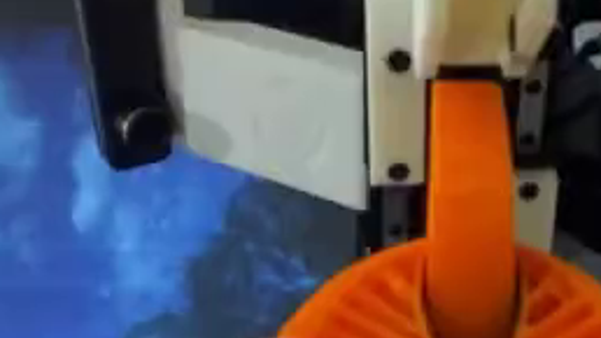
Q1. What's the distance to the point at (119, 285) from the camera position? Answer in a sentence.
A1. Seen from the camera, the point at (119, 285) lies at a depth of 2418 millimetres.

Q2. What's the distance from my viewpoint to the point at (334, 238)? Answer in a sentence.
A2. From the lens, the point at (334, 238) is about 2411 millimetres away.

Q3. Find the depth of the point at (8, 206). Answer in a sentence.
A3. From the lens, the point at (8, 206) is about 2557 millimetres away.

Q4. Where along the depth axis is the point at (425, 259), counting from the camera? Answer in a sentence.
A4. The distance from the camera to the point at (425, 259) is 177 millimetres.

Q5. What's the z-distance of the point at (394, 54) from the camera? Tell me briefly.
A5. The camera depth at the point at (394, 54) is 272 millimetres.

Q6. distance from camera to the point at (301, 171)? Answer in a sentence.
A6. In camera coordinates, the point at (301, 171) has a depth of 331 millimetres.

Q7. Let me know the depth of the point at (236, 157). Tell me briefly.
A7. The point at (236, 157) sits 348 millimetres from the camera.

